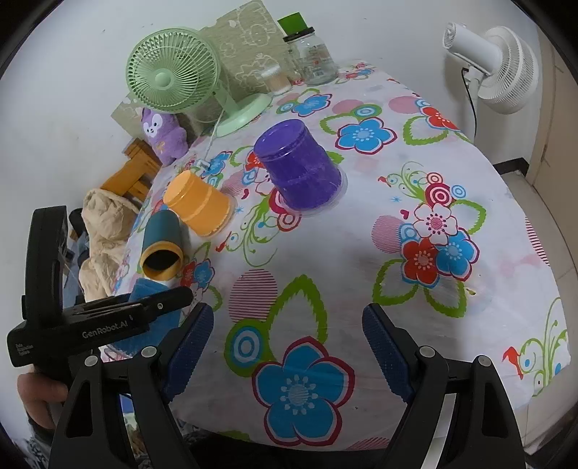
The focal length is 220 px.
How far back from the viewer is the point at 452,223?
0.151m

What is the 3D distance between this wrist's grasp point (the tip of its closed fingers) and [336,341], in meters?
0.058

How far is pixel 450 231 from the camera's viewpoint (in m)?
0.149

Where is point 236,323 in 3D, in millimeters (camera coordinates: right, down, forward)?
(-50, 76, 206)

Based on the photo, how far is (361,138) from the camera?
0.250 m

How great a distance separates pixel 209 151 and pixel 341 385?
1.719 feet

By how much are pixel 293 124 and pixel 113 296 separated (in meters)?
0.249

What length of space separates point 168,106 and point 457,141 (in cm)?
53.1

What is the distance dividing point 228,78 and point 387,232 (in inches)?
24.03

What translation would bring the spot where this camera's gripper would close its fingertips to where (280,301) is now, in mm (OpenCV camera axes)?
(-7, 13, 67)

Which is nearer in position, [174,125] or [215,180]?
[215,180]

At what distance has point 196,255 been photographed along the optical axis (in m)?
0.290

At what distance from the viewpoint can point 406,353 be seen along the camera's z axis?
0.070 metres

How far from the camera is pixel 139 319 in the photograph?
0.387 feet

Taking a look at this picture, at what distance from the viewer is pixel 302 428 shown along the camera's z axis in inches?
5.07

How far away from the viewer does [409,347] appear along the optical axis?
73 millimetres

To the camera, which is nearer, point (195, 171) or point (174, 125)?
point (195, 171)

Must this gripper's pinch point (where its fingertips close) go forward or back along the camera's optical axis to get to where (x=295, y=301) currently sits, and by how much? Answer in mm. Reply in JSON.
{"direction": "forward", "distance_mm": 60}

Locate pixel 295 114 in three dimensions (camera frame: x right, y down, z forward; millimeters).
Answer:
(16, -249, 366)

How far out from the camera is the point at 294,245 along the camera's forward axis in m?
0.219

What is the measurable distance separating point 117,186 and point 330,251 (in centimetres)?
93.8

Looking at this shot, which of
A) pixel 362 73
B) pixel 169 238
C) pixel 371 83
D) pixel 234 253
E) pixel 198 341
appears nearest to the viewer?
pixel 198 341

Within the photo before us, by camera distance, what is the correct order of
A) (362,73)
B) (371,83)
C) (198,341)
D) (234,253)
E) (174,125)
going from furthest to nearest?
(174,125) > (362,73) > (371,83) > (234,253) > (198,341)

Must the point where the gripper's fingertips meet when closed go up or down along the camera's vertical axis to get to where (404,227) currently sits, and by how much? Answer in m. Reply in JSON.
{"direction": "up", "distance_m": 0.053}

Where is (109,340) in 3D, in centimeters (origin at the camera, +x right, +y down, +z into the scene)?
(-11.3, 6.0, 9.8)

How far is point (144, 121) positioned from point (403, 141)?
27.30 inches

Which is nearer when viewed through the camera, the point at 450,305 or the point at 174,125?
the point at 450,305
